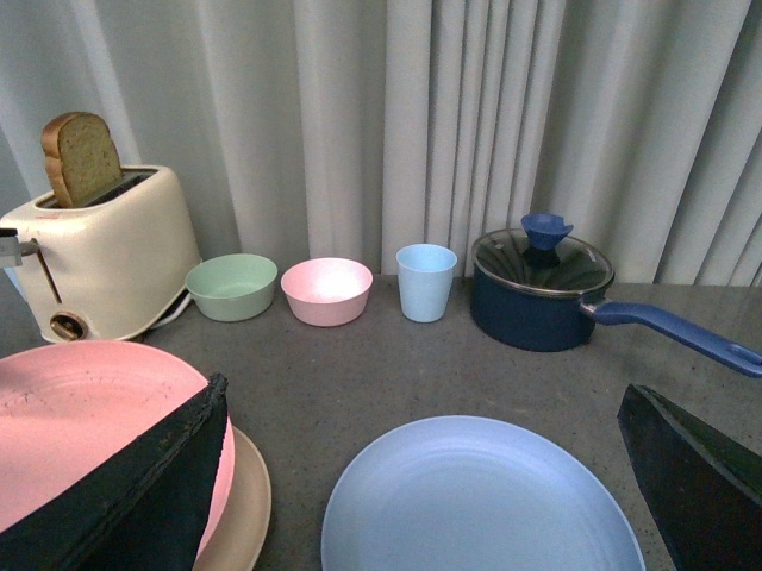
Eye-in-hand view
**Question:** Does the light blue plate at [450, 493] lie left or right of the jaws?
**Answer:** right

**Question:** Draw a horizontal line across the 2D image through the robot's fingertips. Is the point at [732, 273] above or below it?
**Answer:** above

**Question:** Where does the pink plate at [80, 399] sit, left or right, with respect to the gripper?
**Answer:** left

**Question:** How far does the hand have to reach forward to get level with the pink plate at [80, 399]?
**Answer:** 22.7 cm

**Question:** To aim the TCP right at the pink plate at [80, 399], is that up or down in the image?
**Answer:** down

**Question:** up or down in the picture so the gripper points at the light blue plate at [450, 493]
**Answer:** down

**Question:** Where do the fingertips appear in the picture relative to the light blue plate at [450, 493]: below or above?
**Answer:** above

